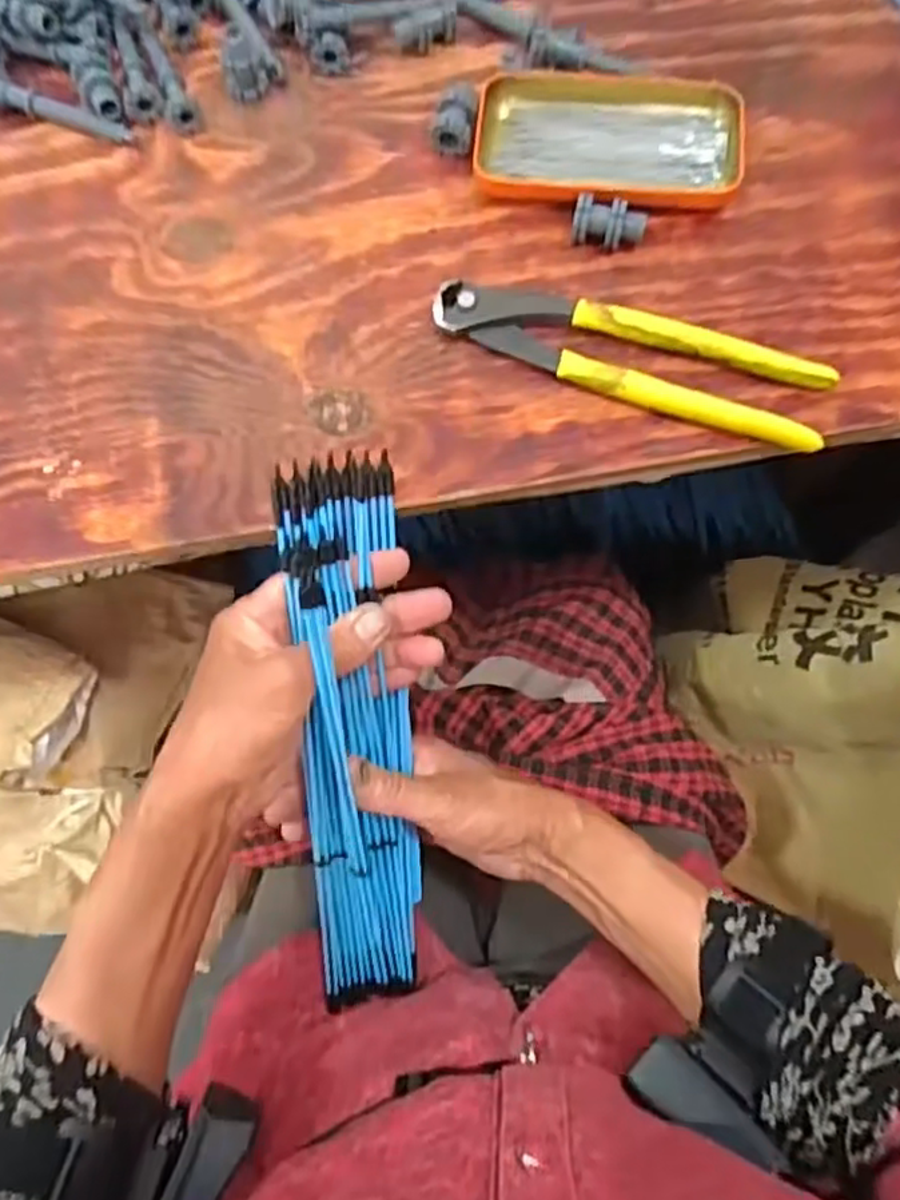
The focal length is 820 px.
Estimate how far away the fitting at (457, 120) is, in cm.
46.4
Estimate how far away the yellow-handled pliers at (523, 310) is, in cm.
41.9
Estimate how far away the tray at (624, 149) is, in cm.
45.7
